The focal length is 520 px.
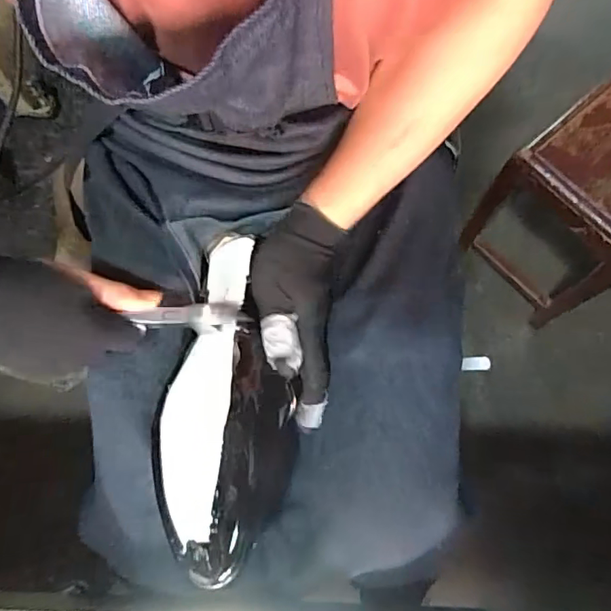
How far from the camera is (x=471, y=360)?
0.460m

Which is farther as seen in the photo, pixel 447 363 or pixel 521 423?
pixel 521 423

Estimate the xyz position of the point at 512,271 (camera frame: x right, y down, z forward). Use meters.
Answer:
(0.431, -0.071, 1.084)

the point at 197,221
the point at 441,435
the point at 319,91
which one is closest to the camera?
the point at 319,91

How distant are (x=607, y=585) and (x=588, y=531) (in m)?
0.097

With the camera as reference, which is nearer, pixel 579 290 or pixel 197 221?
pixel 197 221

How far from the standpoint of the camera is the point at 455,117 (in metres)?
0.392

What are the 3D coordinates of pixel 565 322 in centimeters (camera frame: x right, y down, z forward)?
(55.2, 3.7, 110.9)

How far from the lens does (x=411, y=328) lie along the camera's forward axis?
431mm

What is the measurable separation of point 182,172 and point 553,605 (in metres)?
1.041

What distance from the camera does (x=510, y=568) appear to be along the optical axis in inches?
40.22

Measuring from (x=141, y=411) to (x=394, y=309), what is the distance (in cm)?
21.6

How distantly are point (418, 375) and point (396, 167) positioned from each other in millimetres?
163

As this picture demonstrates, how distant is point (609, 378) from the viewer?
1.134m

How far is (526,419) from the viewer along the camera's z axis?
1.130 meters

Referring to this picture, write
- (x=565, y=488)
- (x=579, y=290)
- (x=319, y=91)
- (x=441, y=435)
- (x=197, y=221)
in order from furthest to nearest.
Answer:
(x=565, y=488) → (x=579, y=290) → (x=197, y=221) → (x=441, y=435) → (x=319, y=91)

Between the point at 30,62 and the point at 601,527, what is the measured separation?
1594 mm

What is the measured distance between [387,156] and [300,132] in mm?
75

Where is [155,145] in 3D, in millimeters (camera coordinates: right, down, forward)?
(-130, -138, 452)

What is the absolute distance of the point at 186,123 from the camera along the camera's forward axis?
0.442 metres

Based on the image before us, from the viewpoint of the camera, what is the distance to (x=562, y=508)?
108.8cm

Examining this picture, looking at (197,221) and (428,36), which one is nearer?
(428,36)

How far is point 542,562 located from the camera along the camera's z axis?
3.393 feet
